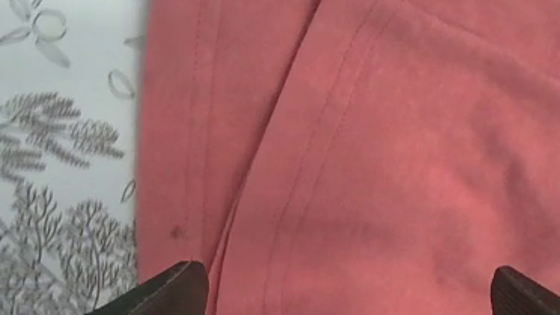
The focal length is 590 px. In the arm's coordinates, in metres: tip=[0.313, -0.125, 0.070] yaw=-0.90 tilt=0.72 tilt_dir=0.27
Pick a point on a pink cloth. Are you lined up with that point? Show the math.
Pink cloth: pixel (429, 76)
Going straight down, the gripper lands at: (295, 227)
Error right in the image ≈ 0.040 m
Error up in the image ≈ 0.050 m
Image right, in the arm's axes = (cos(yaw), sin(yaw)) = (cos(-0.90), sin(-0.90)) = (0.622, -0.783)
Image up, in the arm's axes = (-sin(yaw), cos(yaw)) = (0.783, 0.622)
Move = error right × image right + error up × image up = 0.040 × (0.622, -0.783) + 0.050 × (0.783, 0.622) = (0.064, 0.000) m
New position = tip + move = (0.313, -0.125) + (0.064, 0.000) = (0.377, -0.125) m
Length of the move = √(0.064² + 0.000²) = 0.064 m
Lined up (within 0.02 m)? 0.064 ≥ 0.02, so no
